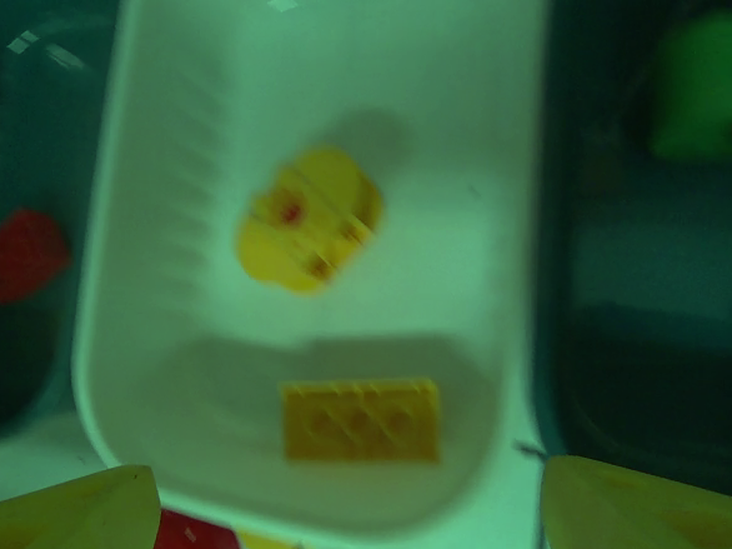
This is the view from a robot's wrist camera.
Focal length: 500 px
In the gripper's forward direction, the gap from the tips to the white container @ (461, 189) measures 14.4 cm.
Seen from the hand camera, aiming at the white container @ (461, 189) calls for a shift up.
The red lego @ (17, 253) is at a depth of 26.2 cm.
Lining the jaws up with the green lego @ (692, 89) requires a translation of 10.9 cm right and 6.5 cm up.
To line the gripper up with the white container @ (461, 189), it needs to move 5.1 cm right.
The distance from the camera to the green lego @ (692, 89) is 15.3 cm.
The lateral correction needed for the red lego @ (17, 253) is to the left.
